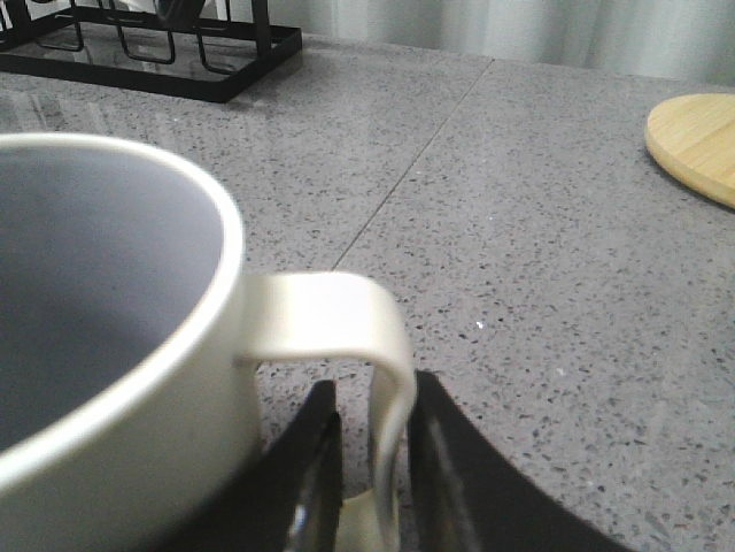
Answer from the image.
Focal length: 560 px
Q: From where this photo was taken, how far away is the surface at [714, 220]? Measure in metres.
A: 0.262 m
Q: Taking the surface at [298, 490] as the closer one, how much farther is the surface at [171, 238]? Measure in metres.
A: 0.025 m
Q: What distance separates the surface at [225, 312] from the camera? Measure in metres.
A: 0.066 m
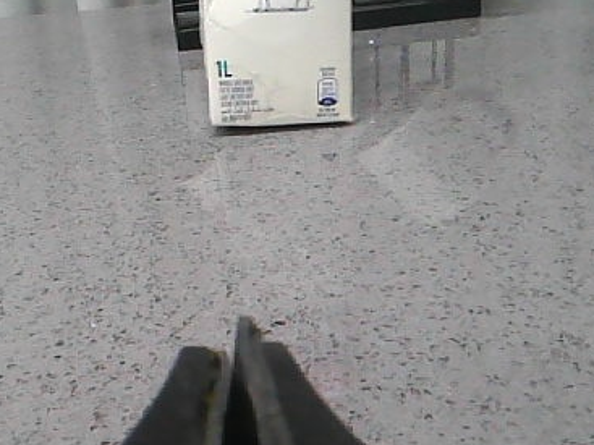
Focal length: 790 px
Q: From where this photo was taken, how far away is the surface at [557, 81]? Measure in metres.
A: 0.462 m
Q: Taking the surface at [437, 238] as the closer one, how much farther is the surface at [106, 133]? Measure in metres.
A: 0.131 m
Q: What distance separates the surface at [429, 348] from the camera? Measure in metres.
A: 0.247 m
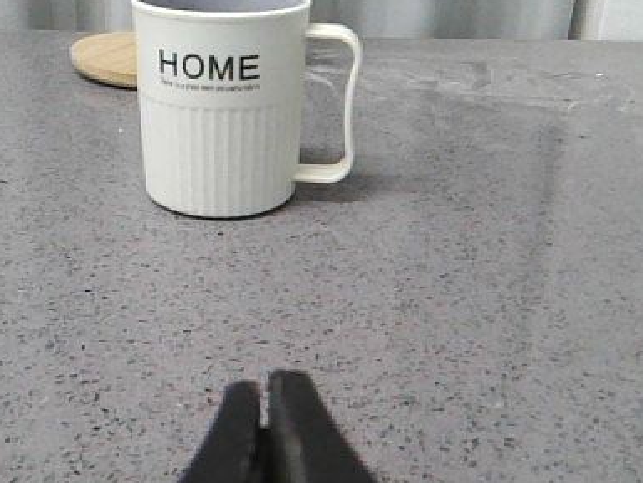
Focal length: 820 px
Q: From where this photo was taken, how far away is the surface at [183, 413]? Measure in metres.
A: 0.260 m
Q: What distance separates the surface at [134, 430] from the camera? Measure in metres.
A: 0.251 m
